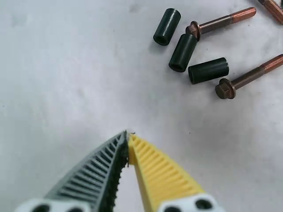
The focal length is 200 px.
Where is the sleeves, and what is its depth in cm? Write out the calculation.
Position in the image: (182, 52)
Opposite edges: (175, 70), (191, 34)
Size in pixels = sqrt((191 - 175)**2 + (70 - 34)**2) = 39 px
Physical size ~ 3.5 cm
Distance from the camera = focal length * physical size / size in pixels = 200 * 3.5 / 39 = 17.9 cm
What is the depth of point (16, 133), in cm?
19.1
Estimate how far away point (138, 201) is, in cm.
16.6
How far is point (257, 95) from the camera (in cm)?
17.6
